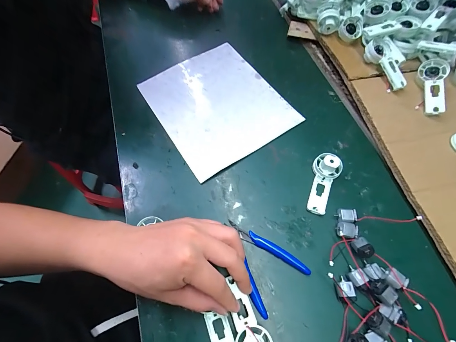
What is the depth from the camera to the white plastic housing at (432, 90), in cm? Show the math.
Edges: (433, 58), (433, 115)
Actual size parallel to the image plane ≈ 9.3 cm
Size in pixels = 115 - 58 = 57 px
Focal length ≈ 230 px
Depth = focal length · actual size / size in pixels = 230 · 9.3 / 57 = 37.5 cm
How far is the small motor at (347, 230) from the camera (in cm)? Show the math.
Edges: (336, 230), (358, 230)
Actual size parallel to the image plane ≈ 3.0 cm
Size in pixels = 358 - 336 = 22 px
Depth = focal length · actual size / size in pixels = 230 · 3.0 / 22 = 31.4 cm
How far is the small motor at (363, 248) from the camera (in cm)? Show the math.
Edges: (353, 239), (370, 256)
Actual size parallel to the image plane ≈ 3.1 cm
Size in pixels = √((370 - 353)² + (256 - 239)²) = 24 px
Depth = focal length · actual size / size in pixels = 230 · 3.1 / 24 = 29.7 cm
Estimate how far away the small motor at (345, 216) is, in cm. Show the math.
Edges: (335, 215), (357, 216)
Actual size parallel to the image plane ≈ 3.0 cm
Size in pixels = √((357 - 335)² + (216 - 215)²) = 22 px
Depth = focal length · actual size / size in pixels = 230 · 3.0 / 22 = 31.4 cm
